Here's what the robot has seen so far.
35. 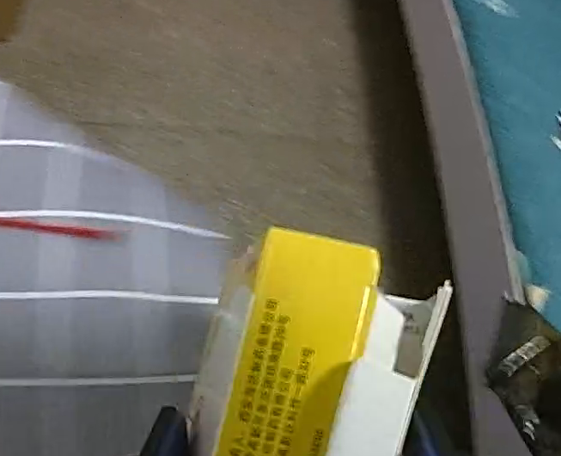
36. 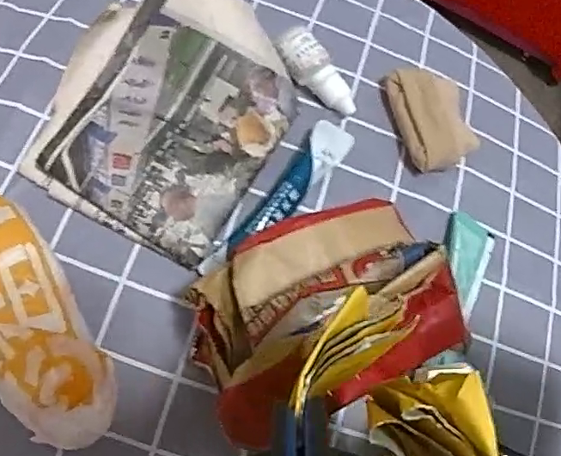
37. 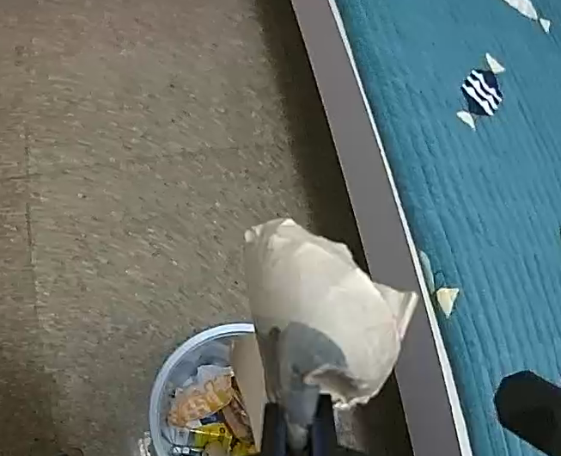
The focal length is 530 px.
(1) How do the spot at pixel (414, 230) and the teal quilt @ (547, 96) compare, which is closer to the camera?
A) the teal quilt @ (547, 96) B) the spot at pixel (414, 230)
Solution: B) the spot at pixel (414, 230)
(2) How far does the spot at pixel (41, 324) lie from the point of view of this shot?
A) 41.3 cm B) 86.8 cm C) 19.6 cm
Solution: B) 86.8 cm
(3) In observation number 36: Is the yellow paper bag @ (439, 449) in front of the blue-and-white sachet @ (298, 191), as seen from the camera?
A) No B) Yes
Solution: B) Yes
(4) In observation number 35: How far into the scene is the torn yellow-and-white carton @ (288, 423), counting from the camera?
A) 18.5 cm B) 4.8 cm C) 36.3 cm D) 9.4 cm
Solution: D) 9.4 cm
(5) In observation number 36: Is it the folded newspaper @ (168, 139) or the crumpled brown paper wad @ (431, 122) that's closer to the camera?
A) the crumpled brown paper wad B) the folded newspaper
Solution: B) the folded newspaper
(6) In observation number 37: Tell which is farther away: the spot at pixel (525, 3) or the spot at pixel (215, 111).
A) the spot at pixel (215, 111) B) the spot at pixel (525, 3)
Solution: A) the spot at pixel (215, 111)
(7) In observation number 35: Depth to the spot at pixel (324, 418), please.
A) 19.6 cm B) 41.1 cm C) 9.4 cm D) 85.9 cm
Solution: C) 9.4 cm
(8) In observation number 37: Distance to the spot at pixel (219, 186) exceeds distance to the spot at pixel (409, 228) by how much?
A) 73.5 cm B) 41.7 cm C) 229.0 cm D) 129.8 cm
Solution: B) 41.7 cm
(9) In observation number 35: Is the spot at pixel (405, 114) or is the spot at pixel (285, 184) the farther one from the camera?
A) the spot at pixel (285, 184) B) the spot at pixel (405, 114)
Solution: B) the spot at pixel (405, 114)
